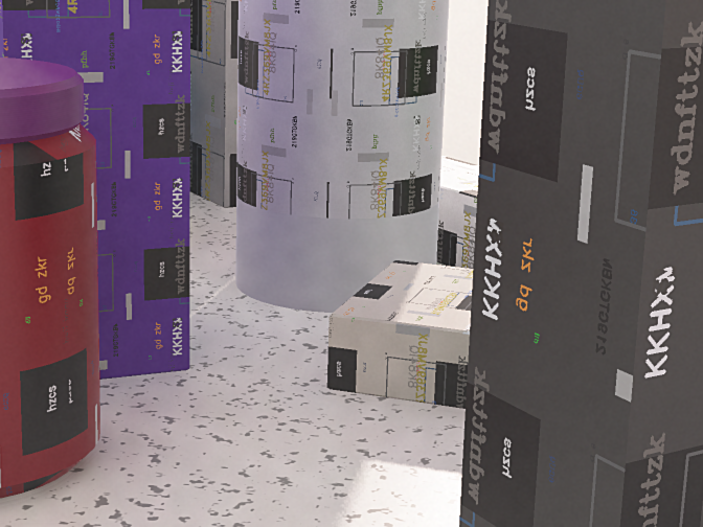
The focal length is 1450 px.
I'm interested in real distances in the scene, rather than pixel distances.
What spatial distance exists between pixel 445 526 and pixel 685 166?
0.445 ft

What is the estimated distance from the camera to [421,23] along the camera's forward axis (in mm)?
579

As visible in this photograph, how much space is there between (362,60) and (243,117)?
0.062 metres

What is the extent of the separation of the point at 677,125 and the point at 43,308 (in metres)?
0.184

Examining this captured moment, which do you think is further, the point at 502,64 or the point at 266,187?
the point at 266,187

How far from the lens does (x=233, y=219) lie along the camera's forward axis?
0.751m

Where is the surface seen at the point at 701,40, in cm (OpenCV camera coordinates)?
(7.6, -4.8, 31.5)

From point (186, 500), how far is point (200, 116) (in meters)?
0.399

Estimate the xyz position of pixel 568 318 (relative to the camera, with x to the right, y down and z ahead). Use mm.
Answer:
(52, 13, 346)

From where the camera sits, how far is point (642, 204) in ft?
1.050

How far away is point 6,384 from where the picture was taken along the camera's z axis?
1.312 feet

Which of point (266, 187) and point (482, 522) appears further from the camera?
point (266, 187)

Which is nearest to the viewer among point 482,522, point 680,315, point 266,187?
point 680,315

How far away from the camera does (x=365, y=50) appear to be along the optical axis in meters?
0.570

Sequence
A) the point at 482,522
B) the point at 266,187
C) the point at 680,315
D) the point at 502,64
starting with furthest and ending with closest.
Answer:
1. the point at 266,187
2. the point at 482,522
3. the point at 502,64
4. the point at 680,315

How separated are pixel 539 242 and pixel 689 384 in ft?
0.161

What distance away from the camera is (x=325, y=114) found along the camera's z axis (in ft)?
1.890

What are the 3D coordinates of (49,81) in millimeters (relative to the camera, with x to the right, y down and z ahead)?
(-84, -51, 402)

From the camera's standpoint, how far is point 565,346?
1.143 ft

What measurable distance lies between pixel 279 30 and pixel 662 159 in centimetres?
28.3

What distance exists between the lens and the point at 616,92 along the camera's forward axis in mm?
323

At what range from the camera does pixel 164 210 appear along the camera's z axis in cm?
50.4
